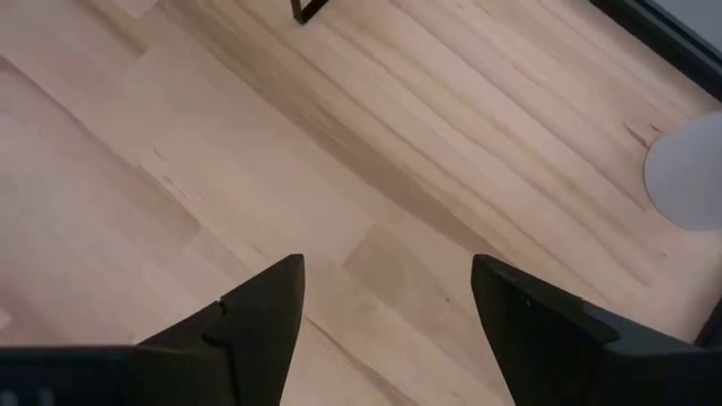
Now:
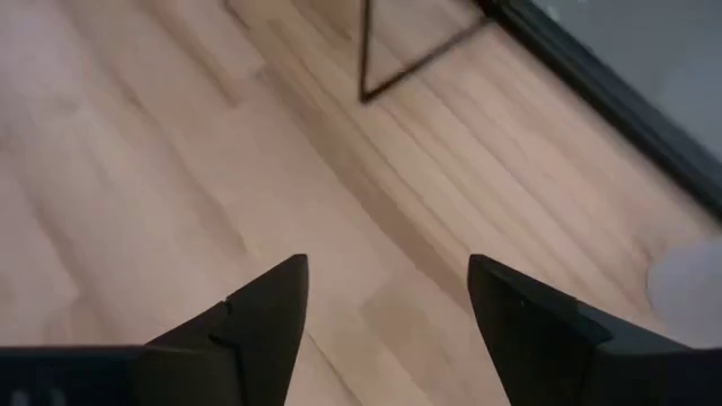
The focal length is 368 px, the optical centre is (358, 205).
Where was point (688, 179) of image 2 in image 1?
[680, 50]
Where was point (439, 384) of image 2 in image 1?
[442, 324]
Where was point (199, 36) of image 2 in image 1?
out of view
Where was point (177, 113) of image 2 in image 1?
[69, 74]
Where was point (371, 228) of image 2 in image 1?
[338, 171]
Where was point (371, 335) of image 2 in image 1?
[361, 290]
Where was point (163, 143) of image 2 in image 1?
[61, 116]
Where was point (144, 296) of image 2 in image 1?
[90, 302]
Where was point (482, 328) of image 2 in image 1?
on the gripper
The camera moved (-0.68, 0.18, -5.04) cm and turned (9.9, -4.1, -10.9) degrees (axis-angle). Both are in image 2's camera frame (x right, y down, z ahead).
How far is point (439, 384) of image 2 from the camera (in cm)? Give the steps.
Same point in image 1: (442, 324)
Lens distortion: small
With the camera's turn undone = (442, 324) rotated by (-9.9, 4.1, 10.9) degrees = (445, 420)
Disparity in y = 420 − 384 = 36 px
Pixels from centre = 420 − 205 = 215 px
Depth = (focal length × move down − pixels from centre × move ahead) / disparity = (368 × 0.18 − 215 × (-5.04)) / 36 = (66.24 − (-1083.6)) / 36 = 1149.84 / 36 = 31.9 cm
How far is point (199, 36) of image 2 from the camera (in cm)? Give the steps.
Same point in image 1: out of view, so can't triangulate
Depth ≈ 41.7 cm
